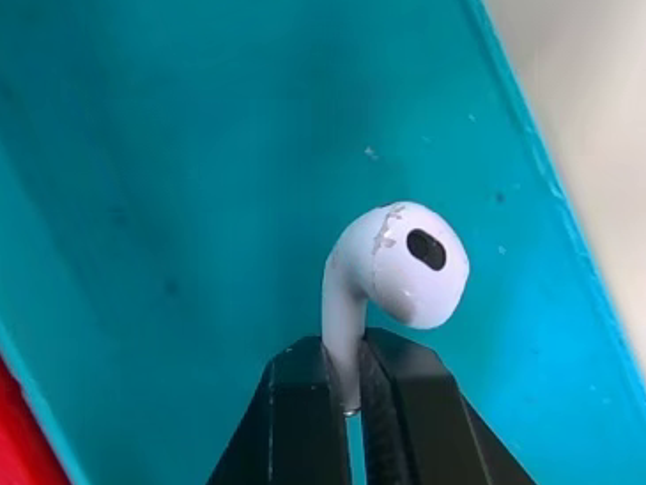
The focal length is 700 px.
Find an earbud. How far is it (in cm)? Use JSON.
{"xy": [400, 257], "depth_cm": 8.8}
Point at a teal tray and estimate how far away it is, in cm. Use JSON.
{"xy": [140, 84], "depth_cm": 13.3}
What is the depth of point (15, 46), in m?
0.129
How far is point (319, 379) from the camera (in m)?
0.080
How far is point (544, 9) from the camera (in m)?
0.140
